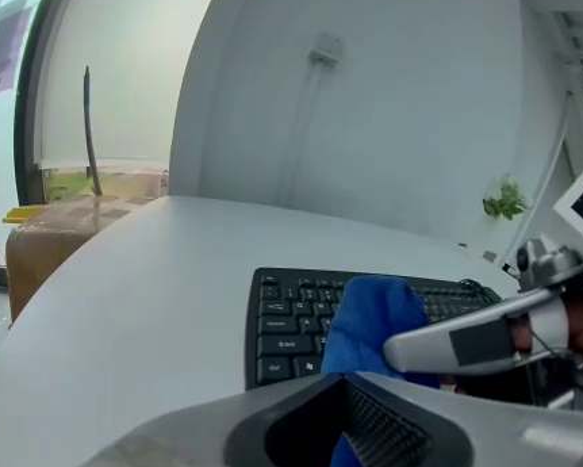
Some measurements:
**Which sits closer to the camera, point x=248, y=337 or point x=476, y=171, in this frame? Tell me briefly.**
Should be point x=248, y=337.

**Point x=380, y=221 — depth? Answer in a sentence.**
Point x=380, y=221 sits about 80.1 centimetres away.

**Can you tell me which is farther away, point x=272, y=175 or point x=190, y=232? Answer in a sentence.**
I think point x=272, y=175.

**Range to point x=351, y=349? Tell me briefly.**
Depth: 10.4 centimetres.

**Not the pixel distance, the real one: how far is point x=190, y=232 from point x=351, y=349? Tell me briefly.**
Looks like 31.0 centimetres.

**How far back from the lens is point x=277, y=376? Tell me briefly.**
Maybe 11.0 centimetres.

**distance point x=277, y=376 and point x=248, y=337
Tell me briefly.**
Around 3.9 centimetres, point to point.

